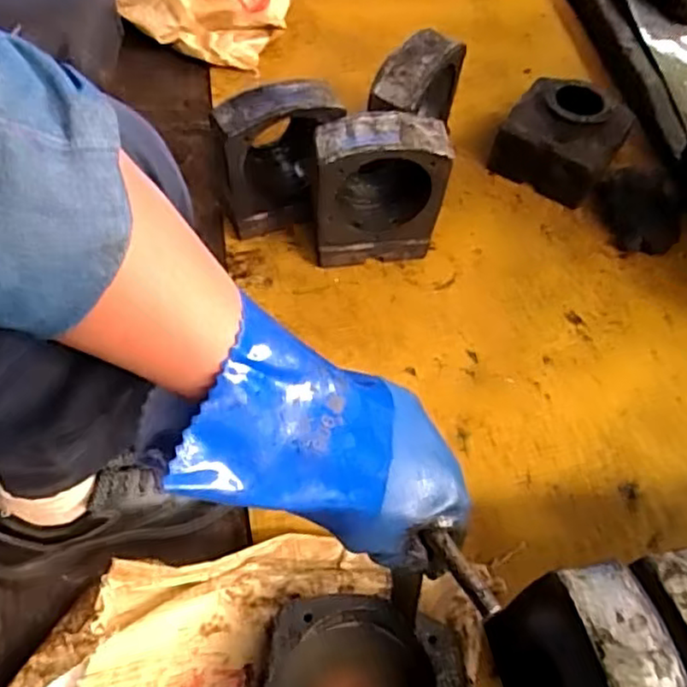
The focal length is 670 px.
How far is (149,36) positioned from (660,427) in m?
0.990

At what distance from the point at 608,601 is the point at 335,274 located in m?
0.523

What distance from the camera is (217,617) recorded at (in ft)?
2.014

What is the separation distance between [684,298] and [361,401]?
0.693 metres

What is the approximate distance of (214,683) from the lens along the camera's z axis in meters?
0.610

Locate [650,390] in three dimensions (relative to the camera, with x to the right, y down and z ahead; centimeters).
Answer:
(36.7, 5.7, 79.9)

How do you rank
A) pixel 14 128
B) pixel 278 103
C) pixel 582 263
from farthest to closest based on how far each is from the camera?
pixel 582 263 > pixel 278 103 > pixel 14 128

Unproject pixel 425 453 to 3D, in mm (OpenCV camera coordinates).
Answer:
(45, 60, 366)

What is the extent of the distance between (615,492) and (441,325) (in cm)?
28.0

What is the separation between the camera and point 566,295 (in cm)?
87.2

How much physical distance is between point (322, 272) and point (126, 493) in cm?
39.1

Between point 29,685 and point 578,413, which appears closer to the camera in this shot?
point 29,685

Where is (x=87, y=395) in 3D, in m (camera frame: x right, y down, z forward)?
(-0.134, 0.027, 0.349)

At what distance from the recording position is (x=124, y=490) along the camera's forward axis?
618 mm

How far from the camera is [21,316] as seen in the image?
9.83 inches

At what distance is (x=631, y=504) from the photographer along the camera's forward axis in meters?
0.734

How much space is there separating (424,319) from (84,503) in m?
0.458

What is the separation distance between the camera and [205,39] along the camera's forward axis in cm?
110.6

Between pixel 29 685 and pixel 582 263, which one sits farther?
pixel 582 263

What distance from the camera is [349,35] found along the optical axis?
3.858 feet

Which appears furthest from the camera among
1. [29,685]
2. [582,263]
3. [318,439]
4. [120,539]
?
[582,263]

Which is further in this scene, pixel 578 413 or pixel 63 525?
pixel 578 413

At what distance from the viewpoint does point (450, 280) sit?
885mm
